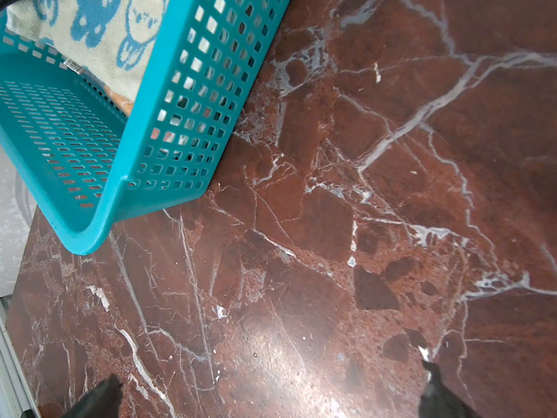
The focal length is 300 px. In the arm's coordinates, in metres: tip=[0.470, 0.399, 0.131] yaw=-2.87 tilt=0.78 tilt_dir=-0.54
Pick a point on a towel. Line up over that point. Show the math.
Towel: at (96, 9)
Going straight down, the gripper lands at: (365, 317)
Gap right in the picture ≈ -0.205 m
Gap up in the picture ≈ 0.234 m
Picture right, in the arm's axes = (cos(yaw), sin(yaw)) = (cos(-2.87), sin(-2.87)) = (-0.963, -0.268)
Picture up, in the arm's axes = (-sin(yaw), cos(yaw)) = (0.268, -0.963)
Move = gap right × picture right + gap up × picture up = -0.205 × (-0.963, -0.268) + 0.234 × (0.268, -0.963) = (0.260, -0.170) m
Goal = tip + move = (0.470, 0.399) + (0.260, -0.170) = (0.730, 0.229) m
Distance to move = √(0.260² + (-0.170)²) = 0.311 m
Lined up before moving (within 0.02 m)? 0.311 ≥ 0.02, so no
